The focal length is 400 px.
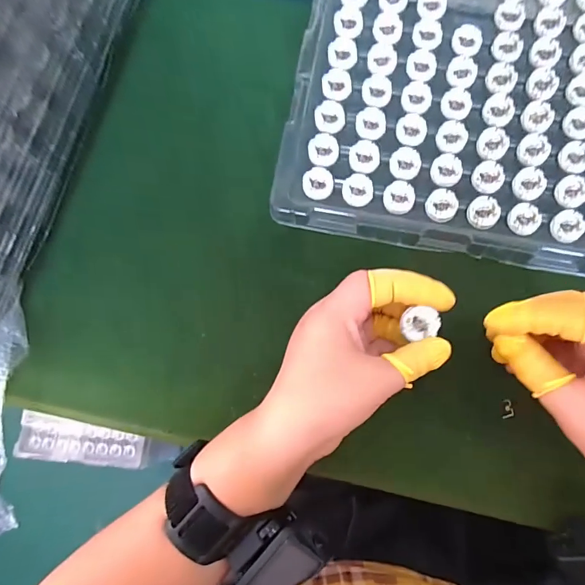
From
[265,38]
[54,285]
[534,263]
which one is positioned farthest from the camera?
[265,38]

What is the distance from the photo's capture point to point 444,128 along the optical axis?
318 mm

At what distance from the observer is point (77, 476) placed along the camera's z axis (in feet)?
5.879

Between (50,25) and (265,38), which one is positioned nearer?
(50,25)

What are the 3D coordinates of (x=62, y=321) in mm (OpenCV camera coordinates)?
(-162, 24, 310)

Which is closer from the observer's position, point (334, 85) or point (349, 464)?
point (349, 464)

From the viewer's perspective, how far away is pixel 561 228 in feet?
0.940

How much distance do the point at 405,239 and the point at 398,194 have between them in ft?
0.113

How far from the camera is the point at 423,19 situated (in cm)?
34.6

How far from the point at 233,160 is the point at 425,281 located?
180 mm

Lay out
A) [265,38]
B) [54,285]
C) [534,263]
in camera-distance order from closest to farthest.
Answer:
1. [534,263]
2. [54,285]
3. [265,38]

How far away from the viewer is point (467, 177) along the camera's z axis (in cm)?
30.7

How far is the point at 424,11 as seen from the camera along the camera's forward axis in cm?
34.9

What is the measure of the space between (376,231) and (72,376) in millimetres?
245

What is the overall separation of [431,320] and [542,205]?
0.145 meters

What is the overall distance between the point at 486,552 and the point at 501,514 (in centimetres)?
7.8

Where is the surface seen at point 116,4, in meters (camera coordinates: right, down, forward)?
(-0.128, -0.212, 0.352)

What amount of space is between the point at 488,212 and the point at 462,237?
31mm

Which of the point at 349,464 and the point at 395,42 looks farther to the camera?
the point at 395,42

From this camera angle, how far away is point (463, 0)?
349mm

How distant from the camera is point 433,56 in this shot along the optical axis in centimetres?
33.5

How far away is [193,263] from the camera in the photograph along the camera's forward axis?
1.049 feet

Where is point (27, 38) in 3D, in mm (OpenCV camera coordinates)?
(-162, -155, 297)
